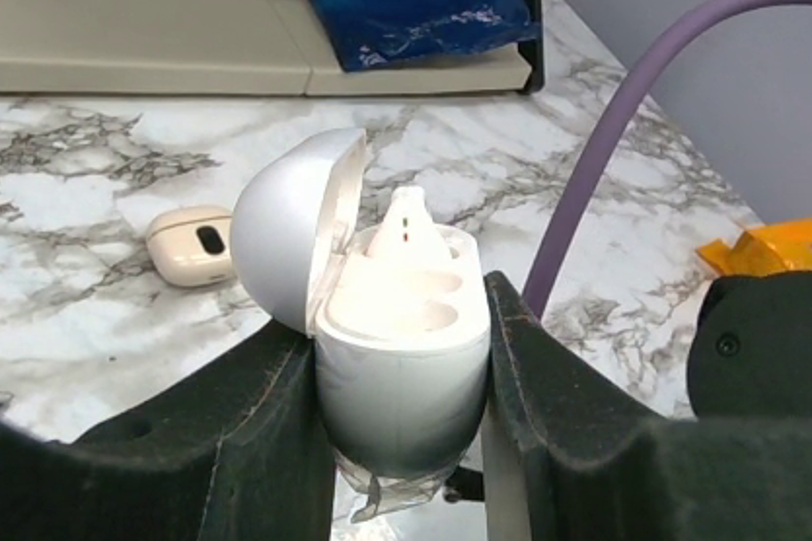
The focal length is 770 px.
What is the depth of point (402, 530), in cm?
37.1
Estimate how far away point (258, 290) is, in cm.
10.0
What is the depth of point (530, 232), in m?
0.59
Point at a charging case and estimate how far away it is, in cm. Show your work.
Location: (398, 329)
Opposite edges: (294, 148), (464, 449)
Span in pixels = sqrt((464 - 294)^2 + (449 - 148)^2) = 346 px
Real span: about 4.8 cm
Distance = focal length * real span / span in pixels = 770 * 4.8 / 346 = 10.7 cm
